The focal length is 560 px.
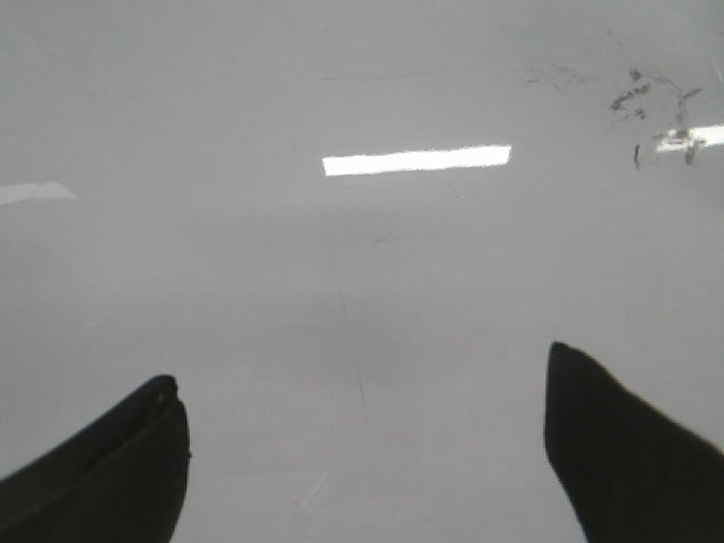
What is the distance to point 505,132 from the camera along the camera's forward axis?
0.334 m

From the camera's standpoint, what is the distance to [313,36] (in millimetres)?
336

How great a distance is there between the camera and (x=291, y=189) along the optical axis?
13.38 inches

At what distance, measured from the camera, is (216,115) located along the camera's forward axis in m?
0.341

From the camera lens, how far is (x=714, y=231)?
33.3 centimetres

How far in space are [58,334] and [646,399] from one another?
0.365 m

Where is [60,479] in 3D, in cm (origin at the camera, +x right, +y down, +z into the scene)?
(-4.1, 3.0, 7.7)

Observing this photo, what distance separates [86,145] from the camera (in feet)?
1.146

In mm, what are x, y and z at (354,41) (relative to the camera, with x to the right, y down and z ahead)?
(-2, -130, 335)

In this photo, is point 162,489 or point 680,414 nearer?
point 162,489

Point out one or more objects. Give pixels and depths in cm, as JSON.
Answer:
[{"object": "faint hairline scratch", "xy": [361, 388], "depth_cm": 34.0}]

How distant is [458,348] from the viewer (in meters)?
0.337

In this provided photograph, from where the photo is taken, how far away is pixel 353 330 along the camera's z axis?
1.117 ft

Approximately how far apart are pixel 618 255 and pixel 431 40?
0.169 m

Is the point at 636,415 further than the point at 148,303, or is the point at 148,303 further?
the point at 148,303

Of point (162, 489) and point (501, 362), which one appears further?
point (501, 362)

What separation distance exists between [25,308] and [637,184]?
38.8 centimetres

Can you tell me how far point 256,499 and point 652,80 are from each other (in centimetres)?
34.8
